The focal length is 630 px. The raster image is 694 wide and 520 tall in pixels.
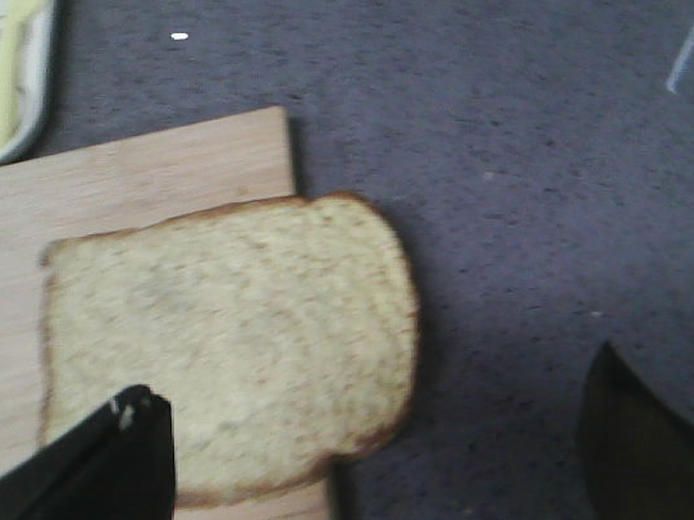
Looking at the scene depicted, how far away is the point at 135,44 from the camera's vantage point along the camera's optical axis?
35.3cm

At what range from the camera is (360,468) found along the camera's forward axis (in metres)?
0.25

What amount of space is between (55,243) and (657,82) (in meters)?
0.29

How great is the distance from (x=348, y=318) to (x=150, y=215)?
11.0 cm

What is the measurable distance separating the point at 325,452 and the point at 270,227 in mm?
94

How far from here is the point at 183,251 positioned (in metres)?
0.28

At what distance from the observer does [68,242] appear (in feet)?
0.94

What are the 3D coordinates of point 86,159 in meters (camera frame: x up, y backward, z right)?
(0.048, -0.305, -0.124)

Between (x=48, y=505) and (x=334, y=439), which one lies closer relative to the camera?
(x=48, y=505)

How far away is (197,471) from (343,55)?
0.712ft

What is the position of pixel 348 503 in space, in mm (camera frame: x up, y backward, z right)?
(-94, -246, 1)

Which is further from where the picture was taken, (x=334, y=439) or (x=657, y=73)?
(x=657, y=73)

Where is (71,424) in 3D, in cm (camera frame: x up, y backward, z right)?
(-6.5, -25.4, -10.9)

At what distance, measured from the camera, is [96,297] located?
0.28 metres

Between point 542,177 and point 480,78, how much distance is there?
6.3cm

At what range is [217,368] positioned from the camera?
24.8cm

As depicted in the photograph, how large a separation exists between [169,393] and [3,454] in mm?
70

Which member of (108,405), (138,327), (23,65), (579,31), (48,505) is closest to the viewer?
(48,505)

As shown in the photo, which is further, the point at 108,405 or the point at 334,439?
the point at 334,439

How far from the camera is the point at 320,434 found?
225 mm

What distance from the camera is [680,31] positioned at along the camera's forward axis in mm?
312

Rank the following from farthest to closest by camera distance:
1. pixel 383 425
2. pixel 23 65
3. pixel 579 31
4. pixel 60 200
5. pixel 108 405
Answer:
1. pixel 23 65
2. pixel 579 31
3. pixel 60 200
4. pixel 383 425
5. pixel 108 405

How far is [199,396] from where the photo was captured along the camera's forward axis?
0.24 meters
